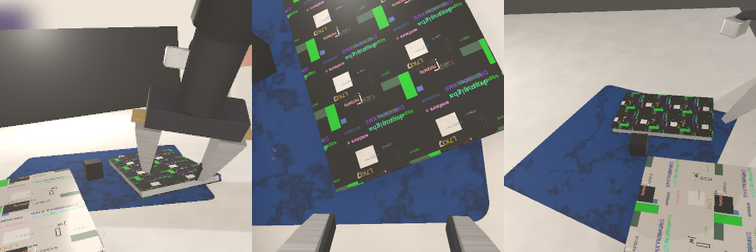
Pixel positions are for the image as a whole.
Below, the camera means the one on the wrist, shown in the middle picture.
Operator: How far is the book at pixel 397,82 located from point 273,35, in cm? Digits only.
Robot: 12.1
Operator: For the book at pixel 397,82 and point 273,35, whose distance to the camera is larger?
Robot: point 273,35
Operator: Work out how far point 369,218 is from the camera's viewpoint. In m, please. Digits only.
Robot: 0.161
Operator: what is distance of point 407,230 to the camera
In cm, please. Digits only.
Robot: 15.3
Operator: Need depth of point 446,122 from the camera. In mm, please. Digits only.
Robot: 147
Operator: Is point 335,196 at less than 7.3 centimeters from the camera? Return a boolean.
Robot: False
